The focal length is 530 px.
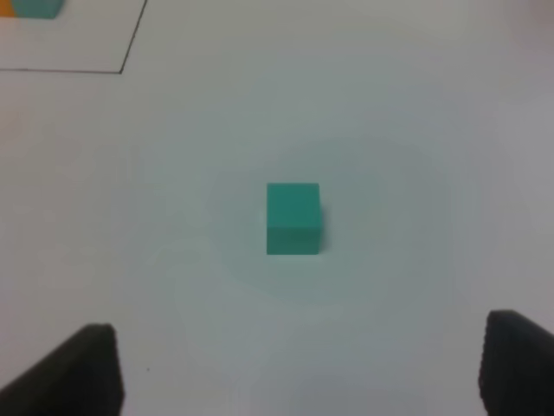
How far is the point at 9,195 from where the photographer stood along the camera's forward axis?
431 mm

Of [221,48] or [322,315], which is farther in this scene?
[221,48]

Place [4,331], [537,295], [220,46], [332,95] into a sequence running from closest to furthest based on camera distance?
[4,331] → [537,295] → [332,95] → [220,46]

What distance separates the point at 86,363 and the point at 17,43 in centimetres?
54.3

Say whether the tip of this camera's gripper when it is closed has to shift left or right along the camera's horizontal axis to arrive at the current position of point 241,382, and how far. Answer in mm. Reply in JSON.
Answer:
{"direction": "left", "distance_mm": 27}

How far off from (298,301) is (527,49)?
1.316 feet

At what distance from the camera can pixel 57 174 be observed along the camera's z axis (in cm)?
44.6

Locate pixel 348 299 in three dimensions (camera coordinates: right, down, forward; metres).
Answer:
(0.051, 0.066, 0.386)

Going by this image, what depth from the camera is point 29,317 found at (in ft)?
1.206

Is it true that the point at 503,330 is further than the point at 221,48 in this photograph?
No

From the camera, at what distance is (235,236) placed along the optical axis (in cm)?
41.6

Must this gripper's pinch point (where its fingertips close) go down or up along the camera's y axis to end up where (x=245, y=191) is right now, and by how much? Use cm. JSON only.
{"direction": "up", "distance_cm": 4.4}

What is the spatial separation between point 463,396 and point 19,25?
55.4 centimetres

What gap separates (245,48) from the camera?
1.838 ft

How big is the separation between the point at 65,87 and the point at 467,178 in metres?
0.384

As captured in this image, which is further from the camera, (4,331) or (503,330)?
(4,331)

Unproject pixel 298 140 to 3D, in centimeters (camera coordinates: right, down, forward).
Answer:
(1.8, -6.2, 48.2)

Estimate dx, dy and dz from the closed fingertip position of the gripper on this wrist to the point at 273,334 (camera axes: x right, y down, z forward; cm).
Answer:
(-0.6, 5.8, 24.7)

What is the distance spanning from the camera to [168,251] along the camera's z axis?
0.404 metres

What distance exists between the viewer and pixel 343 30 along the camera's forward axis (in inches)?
23.10

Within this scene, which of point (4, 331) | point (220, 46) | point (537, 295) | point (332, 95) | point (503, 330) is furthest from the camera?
point (220, 46)

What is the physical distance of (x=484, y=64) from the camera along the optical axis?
0.559 m

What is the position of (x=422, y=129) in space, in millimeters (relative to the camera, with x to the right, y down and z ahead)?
(135, -74, 497)

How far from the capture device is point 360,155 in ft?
1.553

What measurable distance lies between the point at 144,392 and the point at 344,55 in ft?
1.270

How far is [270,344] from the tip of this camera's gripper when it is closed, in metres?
0.251

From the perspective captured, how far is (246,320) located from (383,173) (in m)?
0.182
